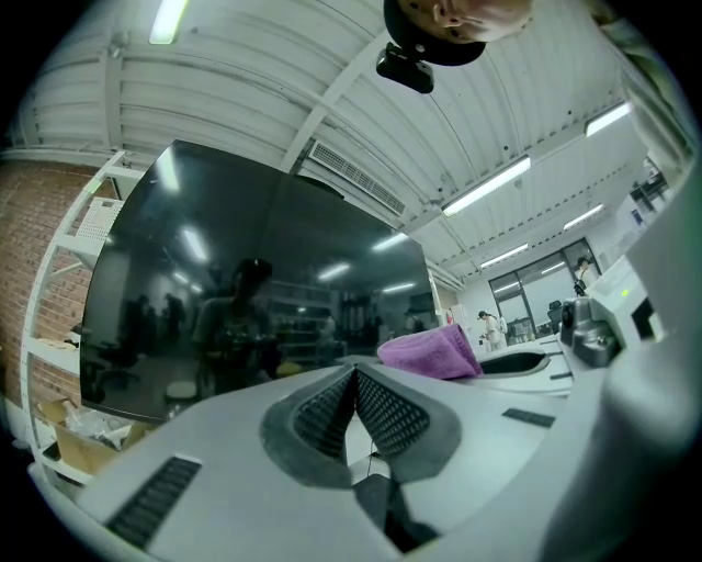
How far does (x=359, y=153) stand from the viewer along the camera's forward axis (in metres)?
1.437

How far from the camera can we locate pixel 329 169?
4.346 feet

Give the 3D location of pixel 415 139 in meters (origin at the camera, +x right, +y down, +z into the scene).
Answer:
(0.651, -1.439, 1.301)

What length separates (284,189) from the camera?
456 mm

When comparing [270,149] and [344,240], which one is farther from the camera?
[270,149]

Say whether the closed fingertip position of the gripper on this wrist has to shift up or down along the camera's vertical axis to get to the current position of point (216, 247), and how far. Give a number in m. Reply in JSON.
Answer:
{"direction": "up", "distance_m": 0.131}

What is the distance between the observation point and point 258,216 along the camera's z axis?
37.9cm

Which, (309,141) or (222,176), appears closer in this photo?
(222,176)

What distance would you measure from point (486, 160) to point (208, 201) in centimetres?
260.3

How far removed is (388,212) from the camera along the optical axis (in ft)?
6.237

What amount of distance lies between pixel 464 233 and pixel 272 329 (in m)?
3.573

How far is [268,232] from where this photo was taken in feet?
1.266

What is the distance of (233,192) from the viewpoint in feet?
1.148

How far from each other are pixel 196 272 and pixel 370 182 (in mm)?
1696

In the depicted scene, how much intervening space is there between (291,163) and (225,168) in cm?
121.7

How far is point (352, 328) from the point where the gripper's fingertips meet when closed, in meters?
0.360

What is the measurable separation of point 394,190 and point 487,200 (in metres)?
1.602

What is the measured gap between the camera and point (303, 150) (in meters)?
1.300

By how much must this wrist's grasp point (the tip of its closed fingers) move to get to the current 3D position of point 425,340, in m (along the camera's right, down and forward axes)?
(0.048, -0.010, 0.005)

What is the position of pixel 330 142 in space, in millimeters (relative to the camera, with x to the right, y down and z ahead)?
(-187, -1354, 1309)

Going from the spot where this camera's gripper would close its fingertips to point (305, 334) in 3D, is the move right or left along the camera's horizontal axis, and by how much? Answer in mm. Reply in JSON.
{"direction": "left", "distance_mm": 113}

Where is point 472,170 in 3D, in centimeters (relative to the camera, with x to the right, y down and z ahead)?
(151.1, -139.7, 155.4)

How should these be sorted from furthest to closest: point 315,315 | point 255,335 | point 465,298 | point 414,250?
point 465,298 > point 414,250 > point 315,315 > point 255,335

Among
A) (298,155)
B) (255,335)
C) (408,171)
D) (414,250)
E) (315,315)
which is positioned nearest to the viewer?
(255,335)

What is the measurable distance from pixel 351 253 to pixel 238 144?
5.676ft

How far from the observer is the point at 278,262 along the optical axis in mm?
382

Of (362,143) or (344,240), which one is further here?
(362,143)
